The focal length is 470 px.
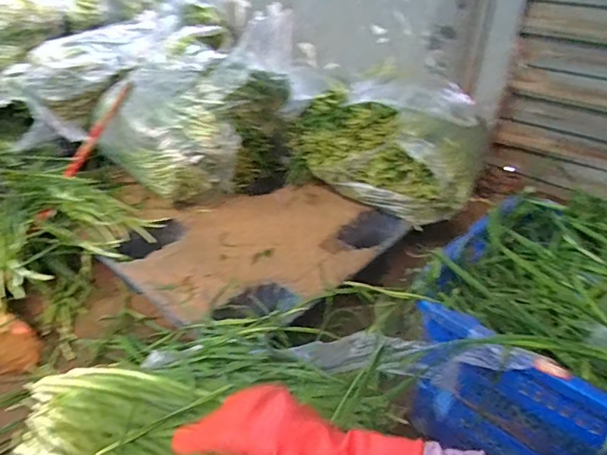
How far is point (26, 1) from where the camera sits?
171.5 cm

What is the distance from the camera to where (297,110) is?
140.1 cm

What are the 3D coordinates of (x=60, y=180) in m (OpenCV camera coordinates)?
(-0.632, -0.122, 1.184)

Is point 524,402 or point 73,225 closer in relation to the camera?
point 524,402

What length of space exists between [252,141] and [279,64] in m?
0.226

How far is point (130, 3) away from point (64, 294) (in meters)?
1.368

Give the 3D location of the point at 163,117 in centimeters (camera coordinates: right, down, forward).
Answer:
(-39.2, -30.8, 129.1)

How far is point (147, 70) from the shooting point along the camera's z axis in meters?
1.425

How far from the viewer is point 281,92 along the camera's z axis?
1.351 m

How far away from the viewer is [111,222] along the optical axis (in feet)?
3.938

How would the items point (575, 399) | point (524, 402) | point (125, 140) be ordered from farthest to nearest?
1. point (125, 140)
2. point (524, 402)
3. point (575, 399)

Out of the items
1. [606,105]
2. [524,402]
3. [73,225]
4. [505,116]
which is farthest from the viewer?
[505,116]

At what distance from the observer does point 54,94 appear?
1.380m

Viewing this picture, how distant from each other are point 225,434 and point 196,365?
493 millimetres

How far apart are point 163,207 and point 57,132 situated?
413 mm

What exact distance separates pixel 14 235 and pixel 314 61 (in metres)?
1.188

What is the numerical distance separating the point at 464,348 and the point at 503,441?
0.236m

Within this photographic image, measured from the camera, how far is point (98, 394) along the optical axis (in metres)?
0.724

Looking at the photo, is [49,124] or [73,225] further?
[49,124]

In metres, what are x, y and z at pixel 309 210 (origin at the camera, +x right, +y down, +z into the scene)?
(0.015, -0.047, 1.316)

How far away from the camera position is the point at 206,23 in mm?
1599

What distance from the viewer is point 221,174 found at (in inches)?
50.18

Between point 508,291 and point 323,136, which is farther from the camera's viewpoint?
point 323,136
